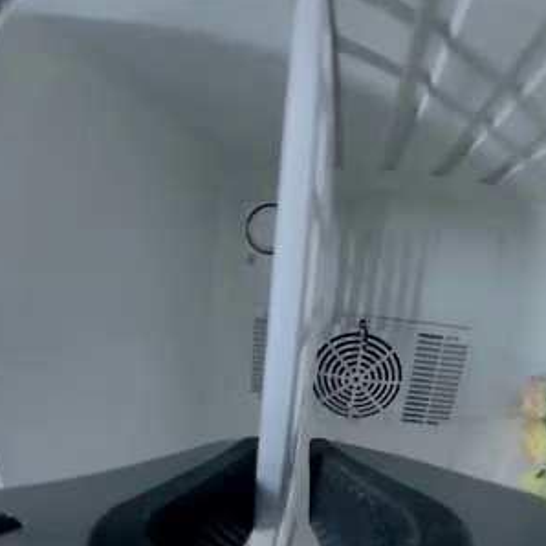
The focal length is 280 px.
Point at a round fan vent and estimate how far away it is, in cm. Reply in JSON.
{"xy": [360, 374], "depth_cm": 24.0}
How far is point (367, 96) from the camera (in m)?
0.11
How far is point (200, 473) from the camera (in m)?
0.07
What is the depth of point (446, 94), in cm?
9.7
